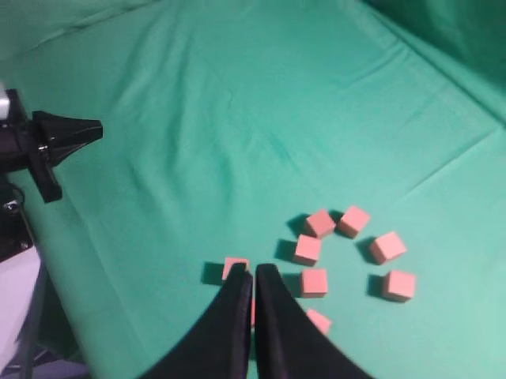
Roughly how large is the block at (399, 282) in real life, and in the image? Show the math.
Real size ≈ 3.6 cm
Endpoints: (396, 300), (402, 272)
Apparent size = √((402 − 396)² + (300 − 272)²) = 29 px
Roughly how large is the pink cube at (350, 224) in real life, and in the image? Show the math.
Real size ≈ 4.0 cm
Endpoints: (344, 233), (362, 210)
Apparent size = √((362 − 344)² + (233 − 210)²) = 29 px
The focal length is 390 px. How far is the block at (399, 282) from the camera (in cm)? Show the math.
Distance from the camera = focal length × real size ÷ apparent size = 390 × 3.6 ÷ 29 = 48.4 cm
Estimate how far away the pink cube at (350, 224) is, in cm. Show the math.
Distance from the camera = focal length × real size ÷ apparent size = 390 × 4.0 ÷ 29 = 53.8 cm
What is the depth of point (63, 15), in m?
0.77
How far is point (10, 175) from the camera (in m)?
0.61
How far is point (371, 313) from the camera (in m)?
0.50
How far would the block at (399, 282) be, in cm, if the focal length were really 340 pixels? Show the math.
Distance from the camera = focal length × real size ÷ apparent size = 340 × 3.6 ÷ 29 = 42.2 cm
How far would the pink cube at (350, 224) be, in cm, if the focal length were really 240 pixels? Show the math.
Distance from the camera = focal length × real size ÷ apparent size = 240 × 4.0 ÷ 29 = 33.1 cm
